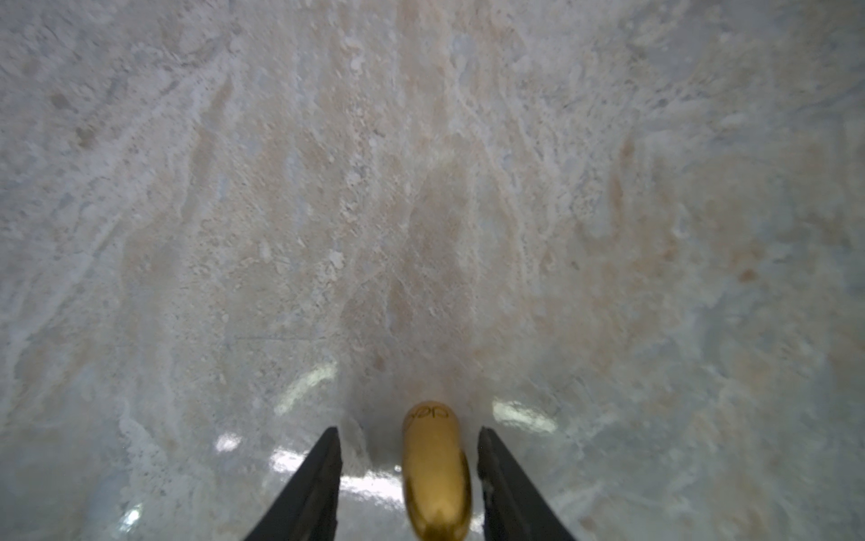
Sideways distance, fingertips to the cap @ (436, 468)? (in millimetres) A rough figure will do. Don't use digits. five millimetres to the right
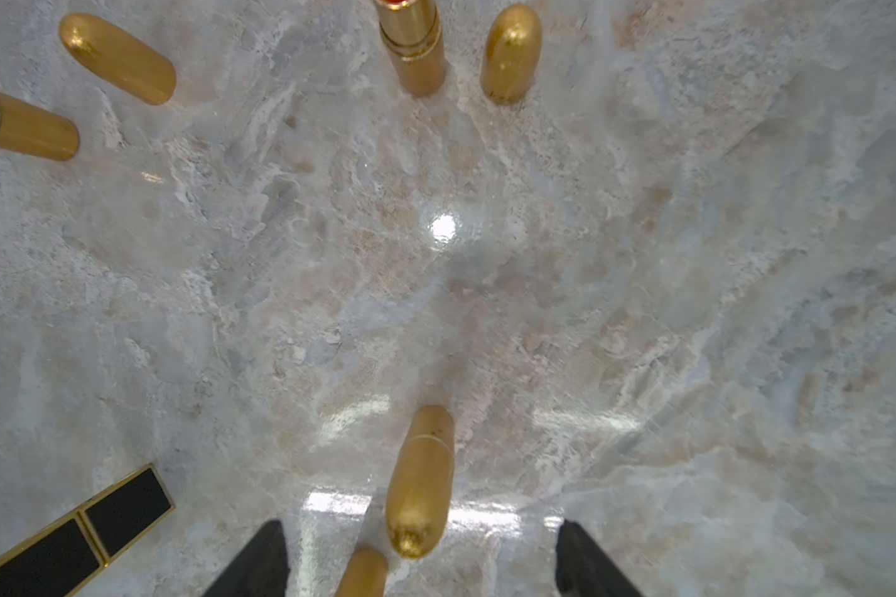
Sideways distance, fingertips to the square black-and-gold lipstick @ (39, 564)? (in millimetres) A rough figure will do. Don't use digits. one hundred twenty-eight millimetres to the left
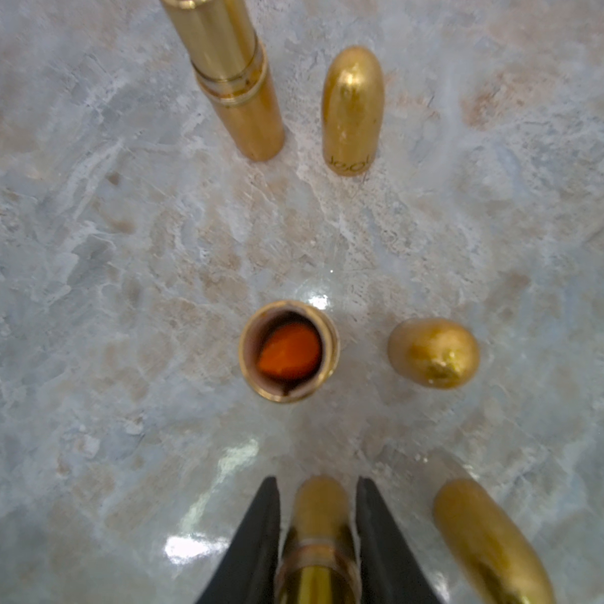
Sideways distance, fingertips to the loose cap @ (432, 352)? (in millimetres) A rough figure will do. Don't use digits. twenty-six millimetres to the right
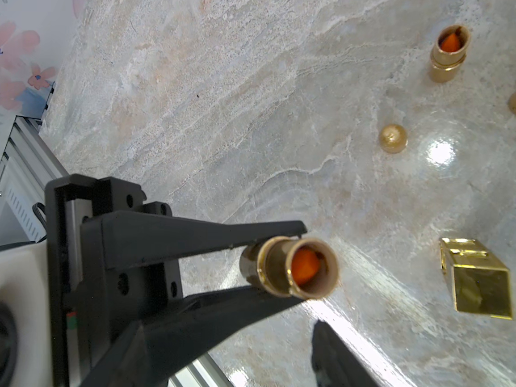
Sideways distance, fingertips to the lipstick @ (290, 270)? (in millimetres) A rough figure will do. Don't use digits. sixteen millimetres to the right
